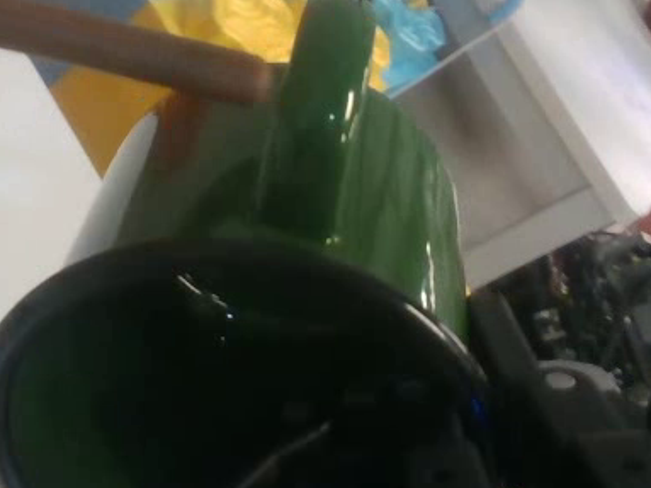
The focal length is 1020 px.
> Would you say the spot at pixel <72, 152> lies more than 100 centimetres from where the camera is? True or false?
false
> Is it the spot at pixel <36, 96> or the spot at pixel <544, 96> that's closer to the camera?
I'd say the spot at pixel <36, 96>.
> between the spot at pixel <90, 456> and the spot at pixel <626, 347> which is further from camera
The spot at pixel <626, 347> is deeper.
